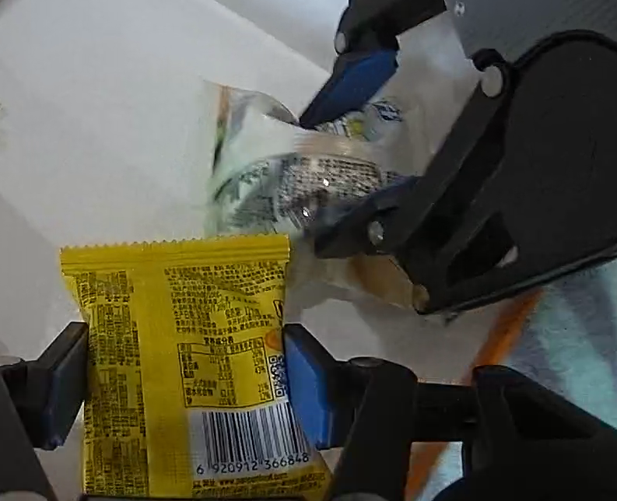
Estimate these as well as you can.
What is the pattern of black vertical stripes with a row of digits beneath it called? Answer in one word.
Barcode
Distance from camera: which is greater, the point at (x=177, y=293) or the point at (x=306, y=32)?
The point at (x=306, y=32).
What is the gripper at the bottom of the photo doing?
It has its two fingers on either side of a yellow packet.
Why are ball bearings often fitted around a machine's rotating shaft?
To reduce friction
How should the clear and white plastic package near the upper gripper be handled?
Grip it gently so the thin wrapping does not tear and the contents are not crushed.
